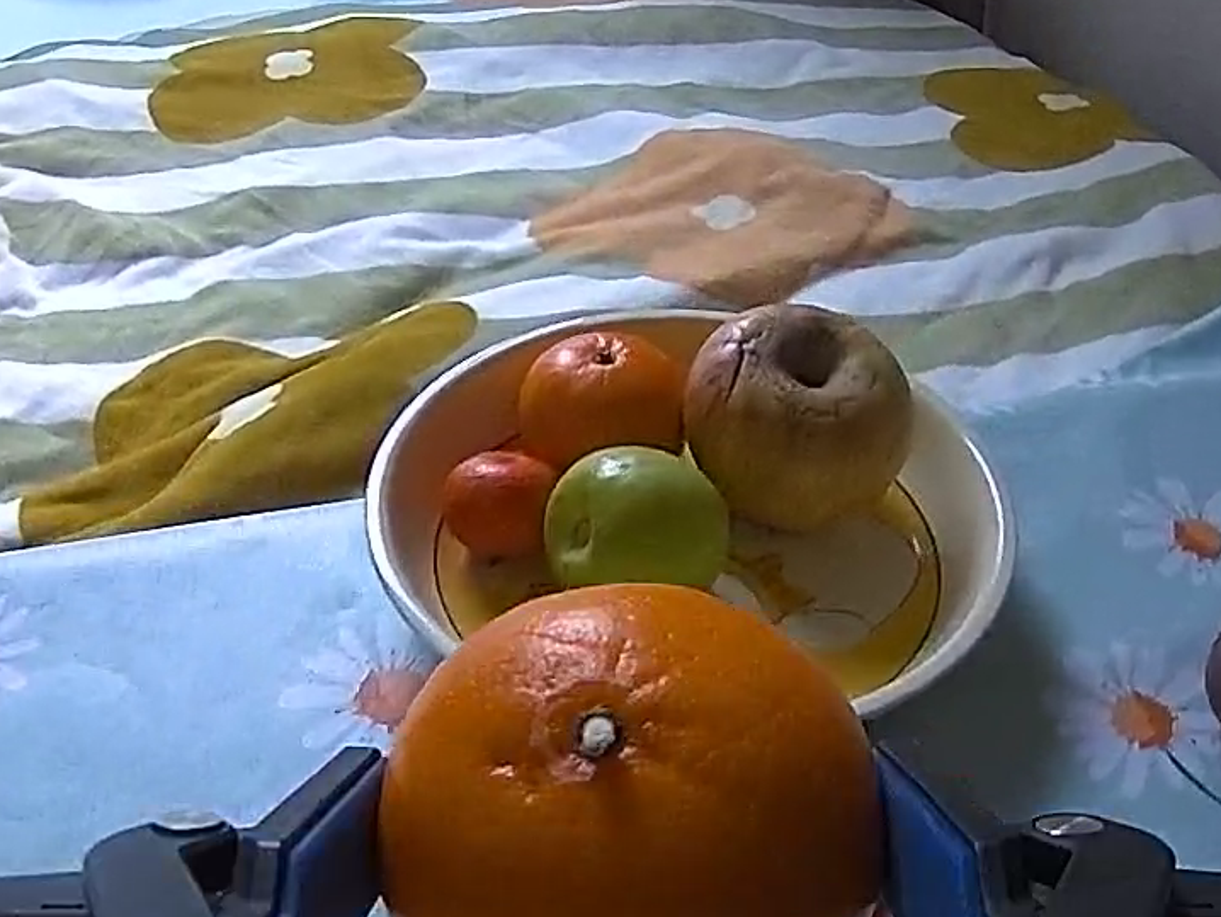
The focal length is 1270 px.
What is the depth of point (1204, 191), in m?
0.951
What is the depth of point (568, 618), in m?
0.135
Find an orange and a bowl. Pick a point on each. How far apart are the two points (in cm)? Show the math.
Orange: pixel (628, 812), depth: about 12.0 cm
Bowl: pixel (891, 591), depth: about 39.5 cm
Difference across the image: about 8.3 cm
Depth difference = 39.5 - 12.0 = 27.5 cm
Total distance = sqrt(difference across the image^2 + depth difference^2) = sqrt(8.3^2 + 27.5^2) = 28.7 cm
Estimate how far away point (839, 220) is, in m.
0.942
